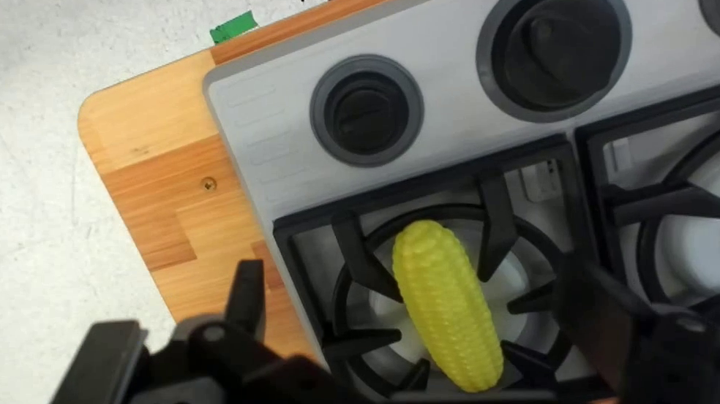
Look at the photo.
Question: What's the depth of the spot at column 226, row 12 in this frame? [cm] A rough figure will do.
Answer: 80 cm

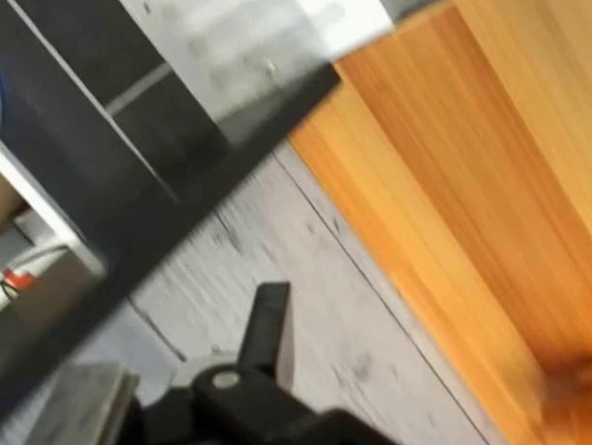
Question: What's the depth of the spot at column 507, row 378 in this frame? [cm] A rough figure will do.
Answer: 37 cm

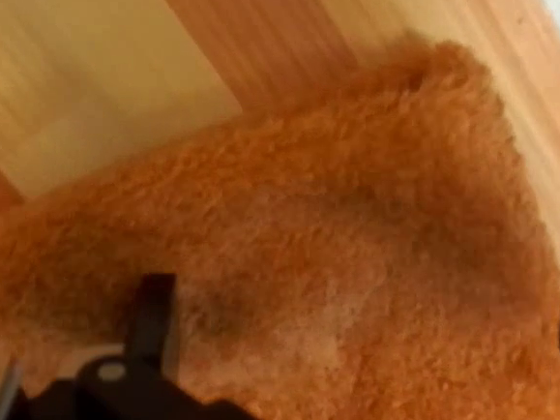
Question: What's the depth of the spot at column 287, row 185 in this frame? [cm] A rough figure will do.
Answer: 17 cm

